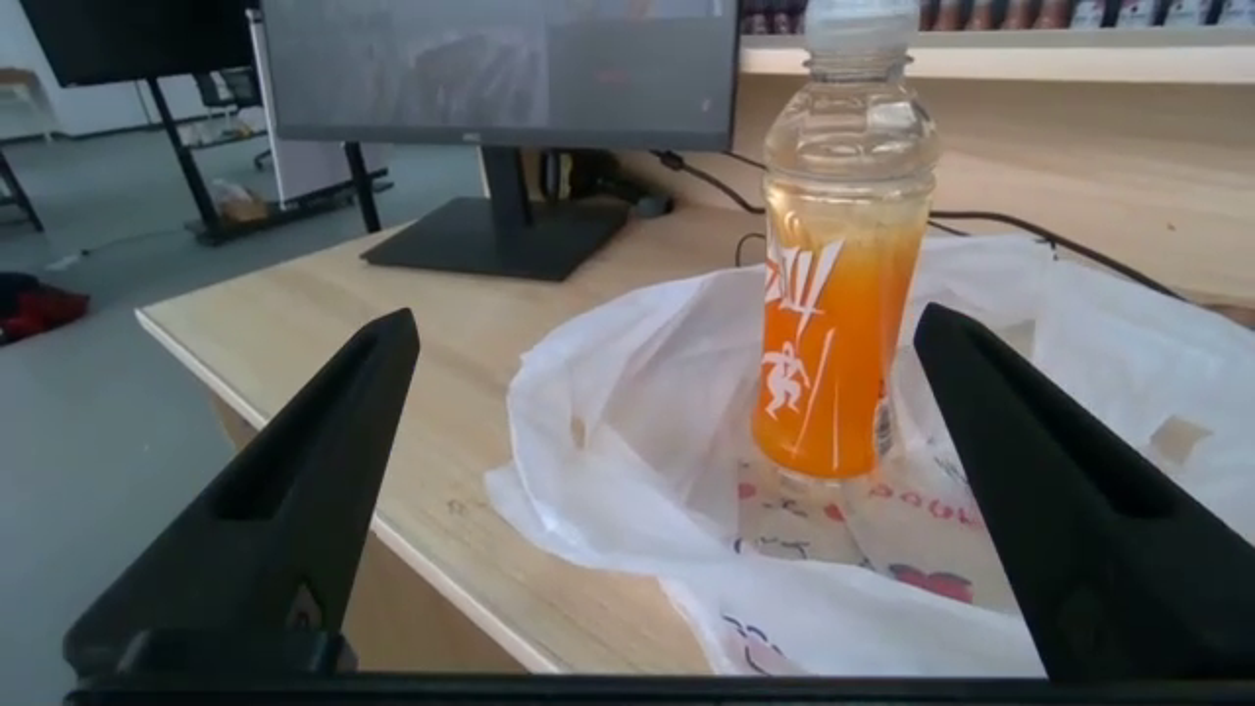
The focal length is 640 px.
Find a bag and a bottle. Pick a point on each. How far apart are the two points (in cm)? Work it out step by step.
Bag: at (834, 579), depth ≈ 21.2 cm
Bottle: at (852, 148), depth ≈ 23.2 cm
Difference across the image ≈ 15.1 cm
Depth difference = 23.2 - 21.2 = 2.0 cm
Distance = √(difference across the image² + depth difference²) = √(15.1² + 2.0²) = 15.2 cm
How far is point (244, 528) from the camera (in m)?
0.07
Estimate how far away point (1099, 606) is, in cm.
7.2
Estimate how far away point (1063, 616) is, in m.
0.08
